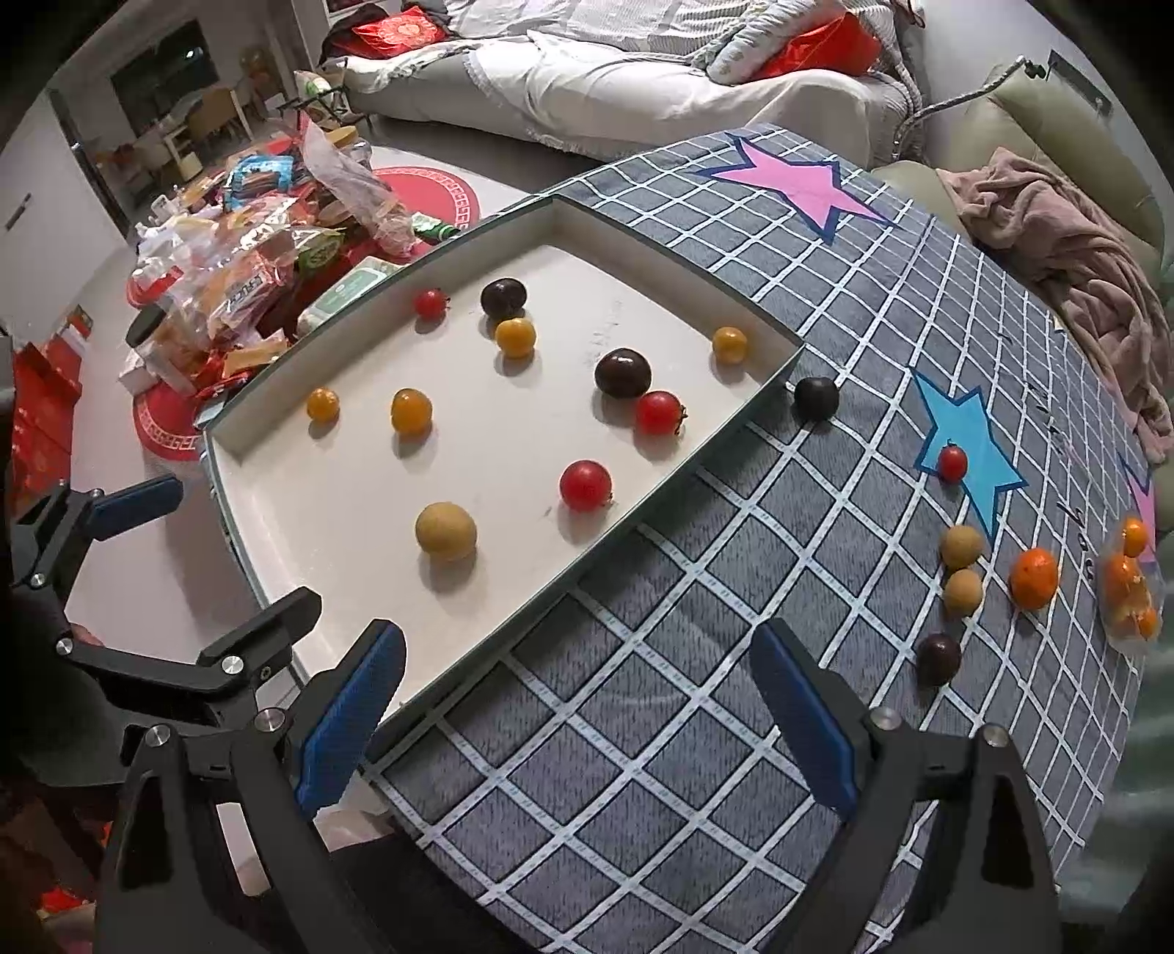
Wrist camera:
Is the red tomato at column 585, row 485 under 38 mm across? Return JSON.
Answer: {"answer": true}
Along the horizontal axis of the image, is the white tray at column 320, row 511 left or right of the black fruit at column 621, row 372? Return JSON.
Answer: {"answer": "left"}
To get to the red tomato at column 585, row 485, must the white tray at column 320, row 511 move right or left in the picture? Return JSON.
Answer: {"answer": "right"}
